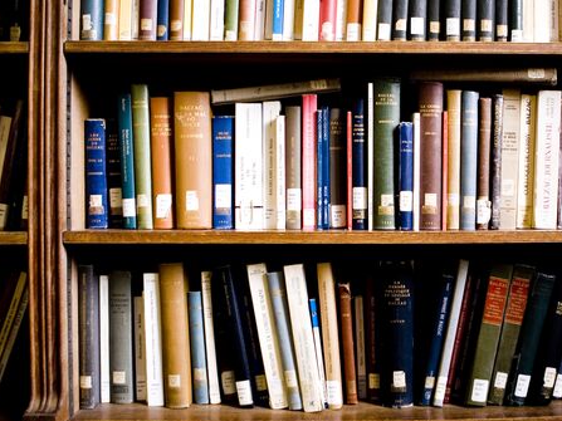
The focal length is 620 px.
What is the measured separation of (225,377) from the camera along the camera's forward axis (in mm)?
1373

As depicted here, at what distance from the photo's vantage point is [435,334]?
1311 millimetres

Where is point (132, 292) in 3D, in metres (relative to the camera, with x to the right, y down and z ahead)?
(-0.32, 0.18, 1.40)

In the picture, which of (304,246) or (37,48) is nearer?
(37,48)

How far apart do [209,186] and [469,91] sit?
23.3 inches

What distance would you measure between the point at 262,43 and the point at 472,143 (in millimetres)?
481

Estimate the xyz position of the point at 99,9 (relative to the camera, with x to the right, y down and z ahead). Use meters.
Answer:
(-0.38, -0.42, 1.34)

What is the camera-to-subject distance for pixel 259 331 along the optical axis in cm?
134

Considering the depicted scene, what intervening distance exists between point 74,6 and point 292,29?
17.7 inches

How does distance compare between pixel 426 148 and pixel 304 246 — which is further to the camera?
pixel 304 246

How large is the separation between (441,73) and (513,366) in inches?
25.6

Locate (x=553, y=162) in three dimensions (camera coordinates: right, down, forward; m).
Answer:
(0.58, -0.10, 1.26)

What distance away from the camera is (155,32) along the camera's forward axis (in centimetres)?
134

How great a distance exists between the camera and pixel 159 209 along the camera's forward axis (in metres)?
1.34

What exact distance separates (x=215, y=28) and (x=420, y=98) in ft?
1.52

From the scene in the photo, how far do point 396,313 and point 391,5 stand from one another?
658 millimetres

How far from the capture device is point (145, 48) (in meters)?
1.27

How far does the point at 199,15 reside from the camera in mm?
1344

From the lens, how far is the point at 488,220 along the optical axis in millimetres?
1279

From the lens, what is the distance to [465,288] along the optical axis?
132 cm
